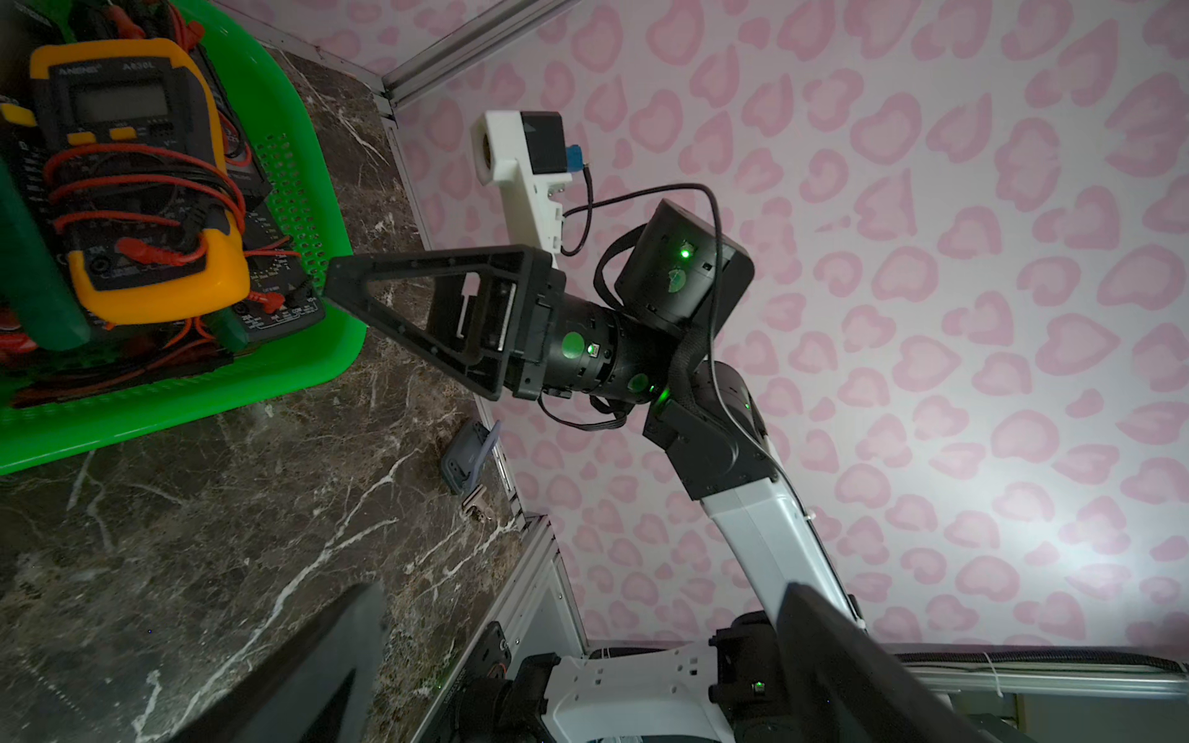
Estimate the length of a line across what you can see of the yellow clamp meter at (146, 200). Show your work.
Actual span ≈ 14.5 cm
Endpoints: (117, 40), (168, 321)
Apparent span = √((168 − 117)² + (321 − 40)²) = 286 px
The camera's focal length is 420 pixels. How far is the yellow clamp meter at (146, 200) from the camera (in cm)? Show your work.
Depth = focal length × actual span ÷ apparent span = 420 × 14.5 ÷ 286 = 21.3 cm
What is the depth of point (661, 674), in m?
0.420
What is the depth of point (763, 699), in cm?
34.9
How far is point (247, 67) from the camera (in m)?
0.323
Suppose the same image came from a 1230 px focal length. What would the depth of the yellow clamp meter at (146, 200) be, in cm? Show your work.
Depth = focal length × actual span ÷ apparent span = 1230 × 14.5 ÷ 286 = 62.4 cm
